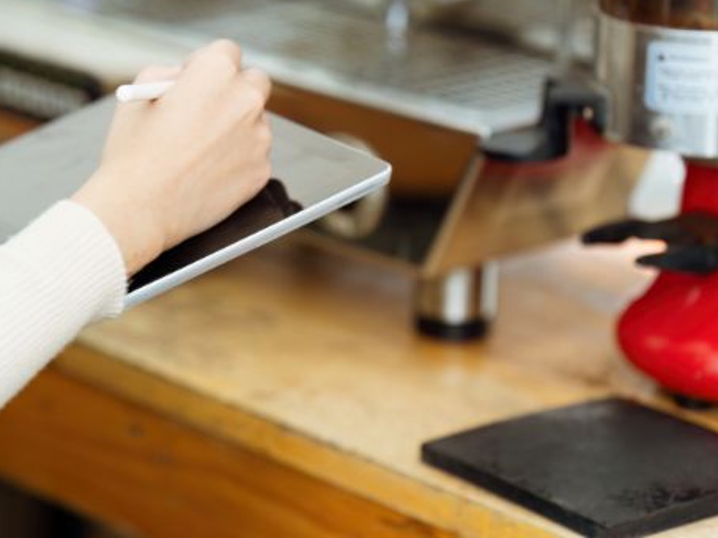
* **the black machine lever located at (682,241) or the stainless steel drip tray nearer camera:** the black machine lever
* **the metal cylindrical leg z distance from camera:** 1.98 m
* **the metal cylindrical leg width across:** 0.05 m
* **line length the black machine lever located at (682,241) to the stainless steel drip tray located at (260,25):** 0.45 m
